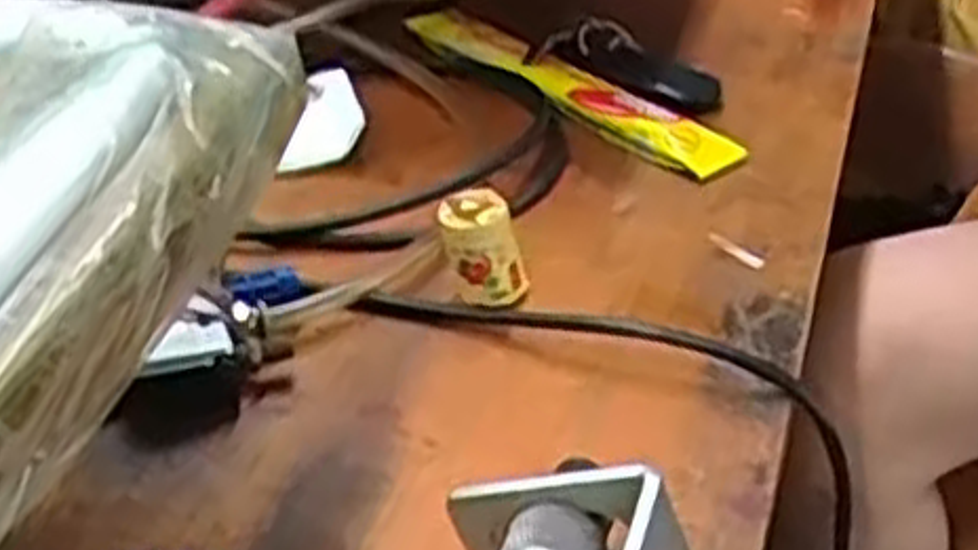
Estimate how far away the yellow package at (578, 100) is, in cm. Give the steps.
Opposite edges: (408, 19), (732, 167)
Actual span: about 16.6 cm
Span in pixels = sqrt((732 - 408)^2 + (167 - 19)^2) = 356 px
Focal length: about 1420 px
Depth = focal length * actual span / span in pixels = 1420 * 16.6 / 356 = 66.2 cm
